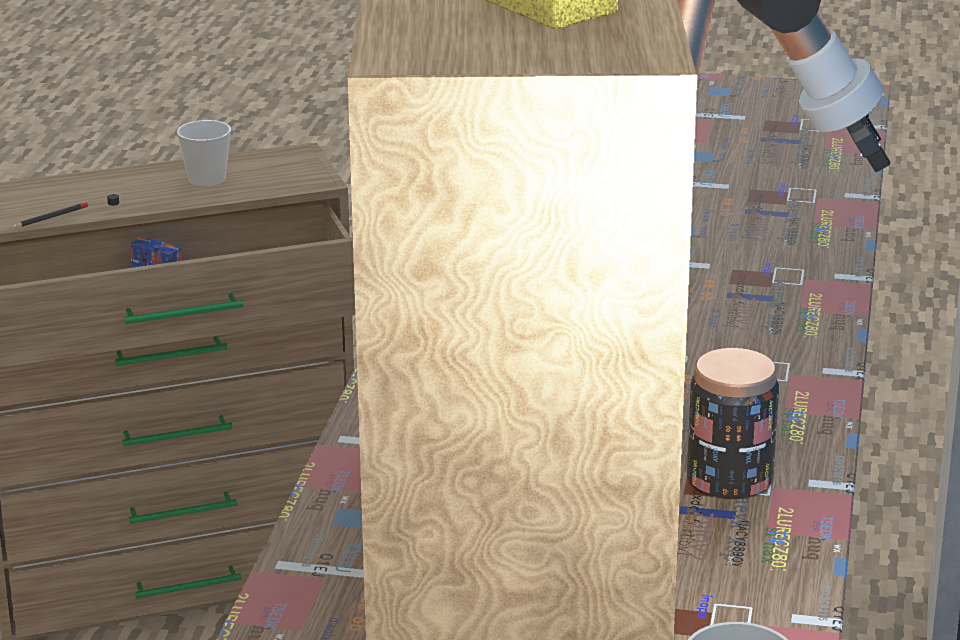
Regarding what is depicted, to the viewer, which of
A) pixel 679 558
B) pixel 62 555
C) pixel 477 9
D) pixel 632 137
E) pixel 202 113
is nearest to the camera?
pixel 632 137

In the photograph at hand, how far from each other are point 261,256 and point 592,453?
4.822ft

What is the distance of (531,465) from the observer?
1.786 metres

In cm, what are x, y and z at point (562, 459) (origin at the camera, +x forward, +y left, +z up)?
(178.3, -6.5, -10.9)

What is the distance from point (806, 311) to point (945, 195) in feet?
8.353

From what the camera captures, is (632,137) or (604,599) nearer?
(632,137)

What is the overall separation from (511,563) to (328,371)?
5.426 feet

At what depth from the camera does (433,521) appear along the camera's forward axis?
5.933 ft

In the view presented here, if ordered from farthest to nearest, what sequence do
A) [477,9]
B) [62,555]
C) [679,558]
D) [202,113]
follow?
1. [202,113]
2. [62,555]
3. [679,558]
4. [477,9]

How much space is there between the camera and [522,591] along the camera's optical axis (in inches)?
72.40

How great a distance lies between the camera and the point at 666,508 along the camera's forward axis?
1.805 metres

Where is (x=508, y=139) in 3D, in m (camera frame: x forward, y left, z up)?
(1.661, -0.021, 0.132)

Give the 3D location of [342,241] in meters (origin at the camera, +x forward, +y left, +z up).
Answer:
(3.216, 0.194, 0.111)

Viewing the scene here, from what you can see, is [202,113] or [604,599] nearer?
[604,599]

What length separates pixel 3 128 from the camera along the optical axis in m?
5.377

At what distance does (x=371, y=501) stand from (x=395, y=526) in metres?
0.030

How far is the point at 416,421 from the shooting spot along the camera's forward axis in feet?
5.797

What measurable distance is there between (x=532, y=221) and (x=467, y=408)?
0.544 ft

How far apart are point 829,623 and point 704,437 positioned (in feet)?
0.805

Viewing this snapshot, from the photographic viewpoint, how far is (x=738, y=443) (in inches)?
85.21

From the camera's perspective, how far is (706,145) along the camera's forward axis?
9.817 ft

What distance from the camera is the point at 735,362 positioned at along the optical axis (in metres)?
2.181

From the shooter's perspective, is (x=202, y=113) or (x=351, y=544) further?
(x=202, y=113)
